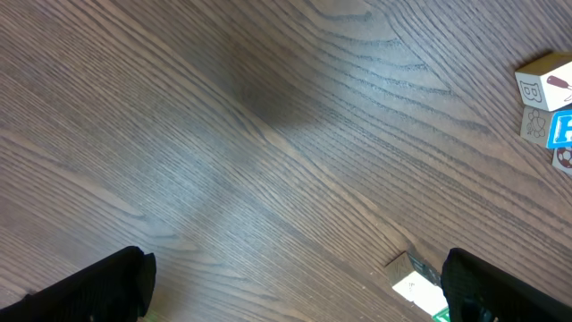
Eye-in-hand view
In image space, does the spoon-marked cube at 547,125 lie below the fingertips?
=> No.
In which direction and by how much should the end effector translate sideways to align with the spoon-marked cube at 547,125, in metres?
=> It's 0.200 metres right.
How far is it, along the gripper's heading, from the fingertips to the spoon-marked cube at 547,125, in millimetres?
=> Estimated 140 millimetres.
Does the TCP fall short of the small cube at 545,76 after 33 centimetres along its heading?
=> no
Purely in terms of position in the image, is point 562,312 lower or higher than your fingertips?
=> In the image, point 562,312 appears lower than the fingertips.
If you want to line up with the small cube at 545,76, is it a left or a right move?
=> Confirmed: right.
